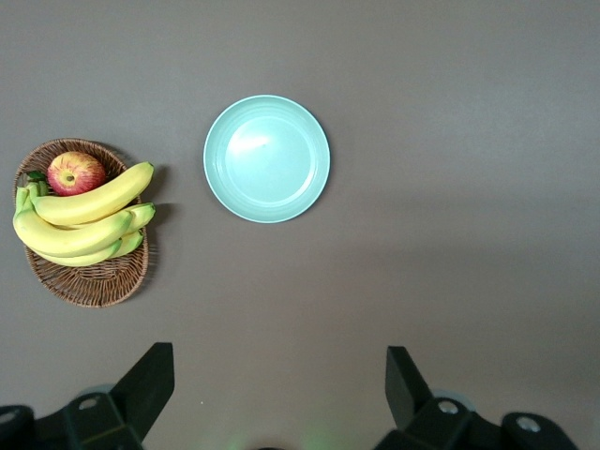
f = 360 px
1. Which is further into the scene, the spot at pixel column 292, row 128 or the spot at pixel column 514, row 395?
The spot at pixel column 514, row 395 is farther.
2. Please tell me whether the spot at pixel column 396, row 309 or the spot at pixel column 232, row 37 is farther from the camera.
The spot at pixel column 396, row 309 is more distant.
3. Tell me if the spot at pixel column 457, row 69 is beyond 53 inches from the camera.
no
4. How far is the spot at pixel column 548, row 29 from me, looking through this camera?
Around 21.6 inches.
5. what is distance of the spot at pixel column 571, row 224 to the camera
Looks like 23.9 inches.
